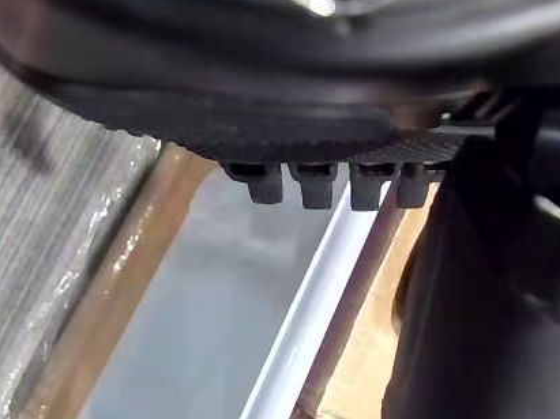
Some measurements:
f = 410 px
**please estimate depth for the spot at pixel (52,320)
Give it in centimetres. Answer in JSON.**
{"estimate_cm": 72.3}

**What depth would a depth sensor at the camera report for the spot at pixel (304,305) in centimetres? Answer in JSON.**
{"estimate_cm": 30.4}

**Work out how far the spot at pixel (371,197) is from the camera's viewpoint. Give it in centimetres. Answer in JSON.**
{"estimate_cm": 15.5}

